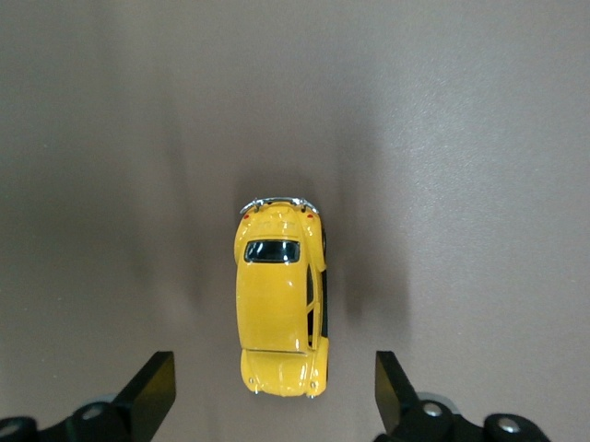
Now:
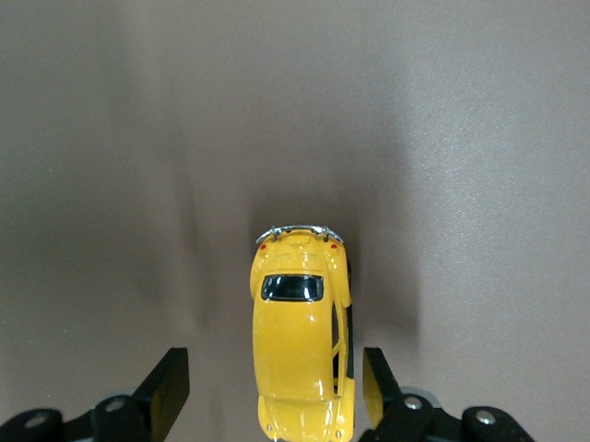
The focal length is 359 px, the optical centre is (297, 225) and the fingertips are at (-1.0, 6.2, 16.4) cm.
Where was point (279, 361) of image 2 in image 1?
[259, 316]
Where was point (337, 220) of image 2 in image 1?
[314, 194]
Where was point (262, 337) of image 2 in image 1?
[244, 295]
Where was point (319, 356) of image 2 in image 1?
[295, 312]
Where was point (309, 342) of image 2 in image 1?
[286, 298]
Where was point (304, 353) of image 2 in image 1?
[282, 308]
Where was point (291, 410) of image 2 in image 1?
[271, 363]
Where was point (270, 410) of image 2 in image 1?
[252, 363]
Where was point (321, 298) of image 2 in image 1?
[297, 260]
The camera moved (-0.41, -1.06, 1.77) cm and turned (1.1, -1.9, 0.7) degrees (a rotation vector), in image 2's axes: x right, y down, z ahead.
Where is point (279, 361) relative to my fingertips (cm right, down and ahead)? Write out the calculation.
In image 1: (259, 316)
Lens distortion: small
Corrected for the turn = (259, 316) rotated by (-1.1, 1.9, -0.7) degrees = (272, 323)
Shift in y = 323 - 361 = -38 px
Pixels from centre = 323 - 225 = 98 px
Depth = (focal length * move down - pixels from centre * move ahead) / shift = (359 * (-1.06) - 98 * 1.77) / (-38) = (-380.54 - 173.46) / (-38) = -554 / (-38) = 14.6 cm
Right of the camera = (x - centre x) * depth / focal length = (279 - 297) * 14.6 / 359 = -0.7 cm
Down from the camera = (y - centre y) * depth / focal length = (361 - 225) * 14.6 / 359 = 5.5 cm
From the fingertips = (right, down, depth) - fingertips = (-0.7, 5.5, 14.6) - (-1.0, 6.2, 16.4) = (0.3, -0.7, -1.8) cm
Would the fingertips close on that exact spot? yes
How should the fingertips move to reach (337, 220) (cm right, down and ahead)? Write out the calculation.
In image 1: (314, 194)
Lens distortion: small
Corrected for the turn = (314, 194) rotated by (-1.1, 1.9, -0.7) degrees = (326, 201)
Shift in y = 201 - 220 = -19 px
Pixels from centre = 201 - 225 = -24 px
Depth = (focal length * move down - pixels from centre * move ahead) / shift = (359 * (-1.06) - (-24) * 1.77) / (-19) = (-380.54 - (-42.48)) / (-19) = -338.06 / (-19) = 17.8 cm
Right of the camera = (x - centre x) * depth / focal length = (337 - 297) * 17.8 / 359 = 2.0 cm
Down from the camera = (y - centre y) * depth / focal length = (220 - 225) * 17.8 / 359 = -0.2 cm
From the fingertips = (right, down, depth) - fingertips = (2.0, -0.2, 17.8) - (-1.0, 6.2, 16.4) = (3.0, -6.4, 1.4) cm
Would the fingertips close on that exact spot? no
